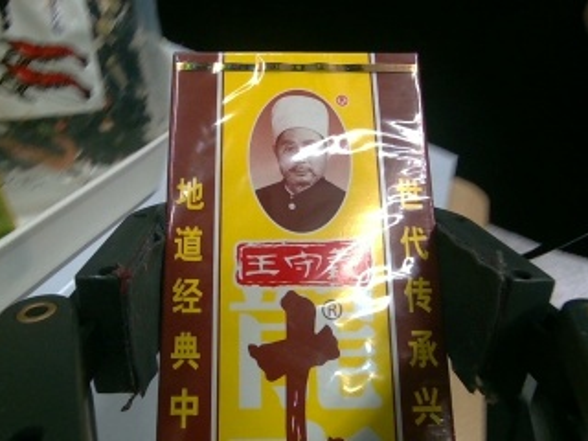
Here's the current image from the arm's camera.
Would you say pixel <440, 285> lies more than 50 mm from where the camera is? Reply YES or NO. YES.
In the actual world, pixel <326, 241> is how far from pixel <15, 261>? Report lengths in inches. 5.9 in.
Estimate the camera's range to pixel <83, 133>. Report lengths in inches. 8.0 in.
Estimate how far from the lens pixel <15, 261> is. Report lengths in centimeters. 16.0 cm.
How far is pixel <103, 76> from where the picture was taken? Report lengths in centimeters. 19.6 cm.
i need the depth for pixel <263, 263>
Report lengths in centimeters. 7.6 cm.
